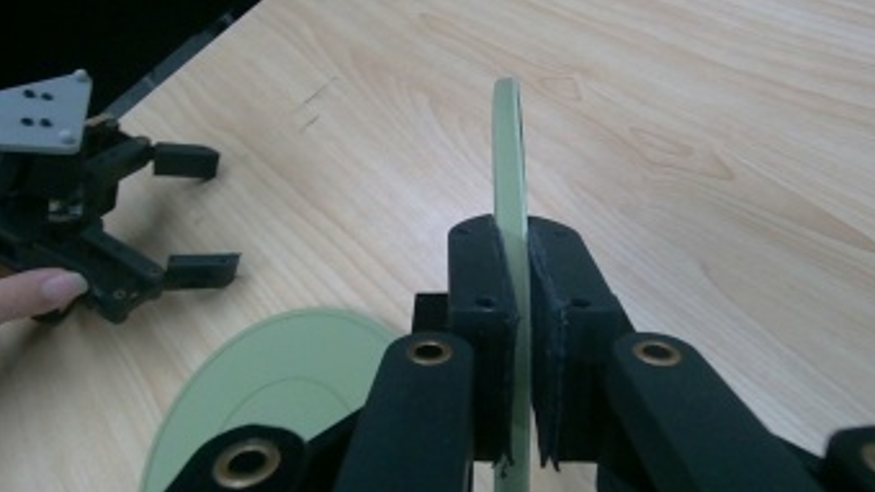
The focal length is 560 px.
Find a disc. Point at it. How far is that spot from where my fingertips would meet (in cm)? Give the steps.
Where the fingertips would meet: pixel (503, 259), depth ≈ 11.2 cm
Disc: pixel (289, 377), depth ≈ 28.4 cm
Ahead = object depth - fingertip depth = 28.4 - 11.2 = 17.2 cm
Right of the fingertips ≈ -9.5 cm
Down from the fingertips ≈ 7.0 cm
Straight-line distance = sqrt(ahead^2 + right^2 + down^2) = sqrt(17.2^2 + (-9.5)^2 + 7.0^2) = 20.9 cm
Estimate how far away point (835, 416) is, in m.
0.22
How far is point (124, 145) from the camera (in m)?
0.35
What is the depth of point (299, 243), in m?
0.34
